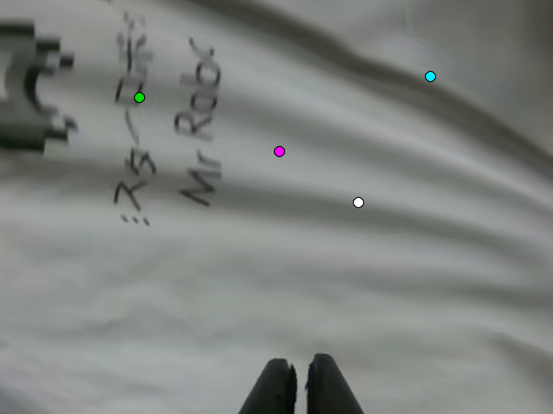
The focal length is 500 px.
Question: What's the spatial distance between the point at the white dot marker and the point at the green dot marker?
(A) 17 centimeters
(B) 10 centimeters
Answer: B

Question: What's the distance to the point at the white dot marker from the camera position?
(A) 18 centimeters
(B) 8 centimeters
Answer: A

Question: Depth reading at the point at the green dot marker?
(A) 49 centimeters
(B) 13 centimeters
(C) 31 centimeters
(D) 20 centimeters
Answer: D

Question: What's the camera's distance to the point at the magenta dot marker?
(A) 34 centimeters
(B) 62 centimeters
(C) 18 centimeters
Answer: C

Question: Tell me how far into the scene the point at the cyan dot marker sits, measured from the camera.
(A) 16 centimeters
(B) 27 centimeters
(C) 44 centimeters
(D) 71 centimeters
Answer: A

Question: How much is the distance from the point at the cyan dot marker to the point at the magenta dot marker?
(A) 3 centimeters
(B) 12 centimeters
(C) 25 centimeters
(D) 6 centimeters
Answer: D

